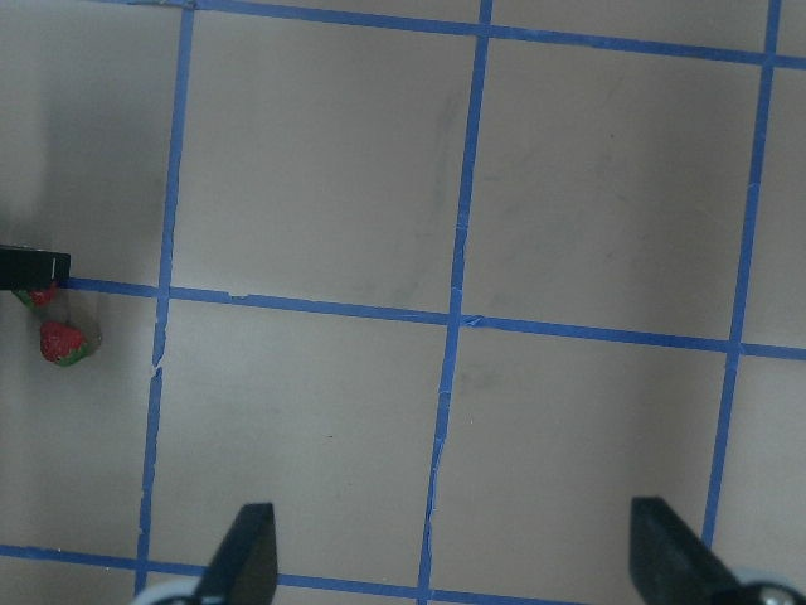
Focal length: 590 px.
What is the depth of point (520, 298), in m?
0.486
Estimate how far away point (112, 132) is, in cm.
47.9
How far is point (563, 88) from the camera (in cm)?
47.5
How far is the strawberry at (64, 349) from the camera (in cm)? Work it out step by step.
Actual size ≈ 3.3 cm
Edge pixels: (64, 324), (64, 366)
Size in the image = 366 - 324 = 42 px
Depth = focal length × actual size / size in the image = 590 × 3.3 / 42 = 46.4 cm
